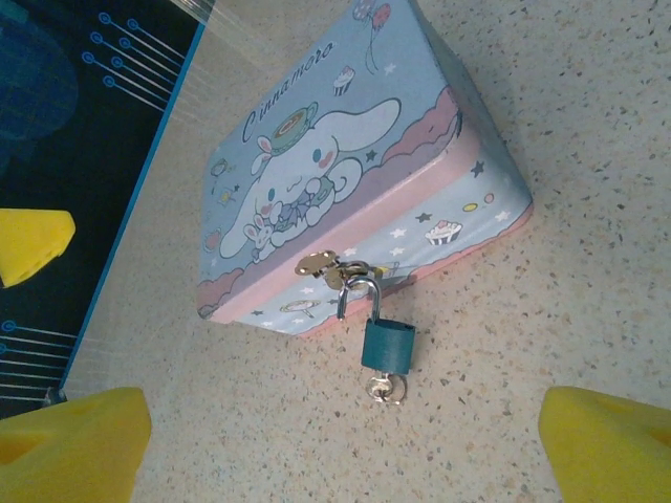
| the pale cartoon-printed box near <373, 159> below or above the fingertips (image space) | above |
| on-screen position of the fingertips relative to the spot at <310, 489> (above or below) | above |
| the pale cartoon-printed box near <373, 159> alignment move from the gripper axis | right 13 mm, up 34 mm |
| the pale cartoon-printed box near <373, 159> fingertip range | 104 mm |
